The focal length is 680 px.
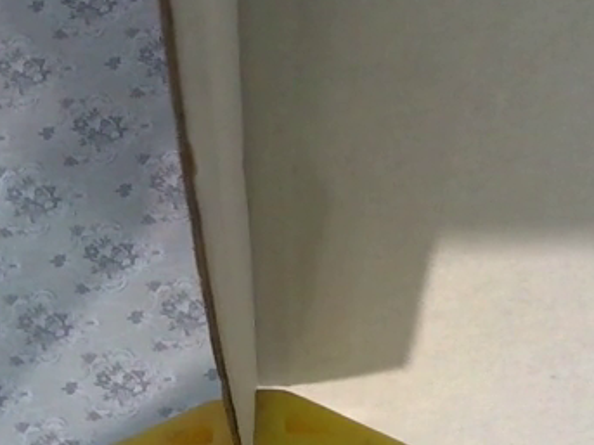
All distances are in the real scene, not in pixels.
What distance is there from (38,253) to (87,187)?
7.4 cm

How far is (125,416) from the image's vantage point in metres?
0.617

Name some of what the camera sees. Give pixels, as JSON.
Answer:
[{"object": "upright white panel", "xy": [497, 19]}]

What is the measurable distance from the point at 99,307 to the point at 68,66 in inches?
8.71

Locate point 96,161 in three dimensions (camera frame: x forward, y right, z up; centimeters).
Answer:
(60.2, -18.3, 5.5)

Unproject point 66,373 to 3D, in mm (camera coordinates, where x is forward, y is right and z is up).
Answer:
(607, -209, -136)

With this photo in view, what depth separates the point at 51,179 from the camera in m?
0.597

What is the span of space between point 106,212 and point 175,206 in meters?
0.063

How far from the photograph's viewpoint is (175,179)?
0.614m

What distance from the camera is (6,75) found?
0.585 m

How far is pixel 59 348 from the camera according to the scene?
1.985 feet

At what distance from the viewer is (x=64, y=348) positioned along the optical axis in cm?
60.6

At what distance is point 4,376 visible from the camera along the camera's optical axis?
599 mm

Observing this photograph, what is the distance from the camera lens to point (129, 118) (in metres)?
0.604

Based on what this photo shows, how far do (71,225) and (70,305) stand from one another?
0.237 ft
